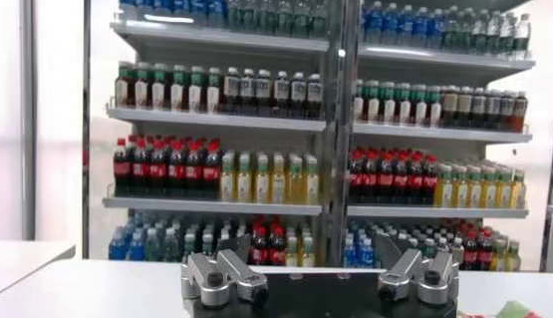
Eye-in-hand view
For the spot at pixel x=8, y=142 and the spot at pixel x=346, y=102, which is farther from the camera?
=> the spot at pixel x=8, y=142
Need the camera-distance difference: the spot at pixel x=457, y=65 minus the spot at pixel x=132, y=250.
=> 0.20 m
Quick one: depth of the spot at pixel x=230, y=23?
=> 1.35 m
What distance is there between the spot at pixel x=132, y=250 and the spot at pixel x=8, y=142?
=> 1.08 m
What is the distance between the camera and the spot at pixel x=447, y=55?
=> 1.40 m
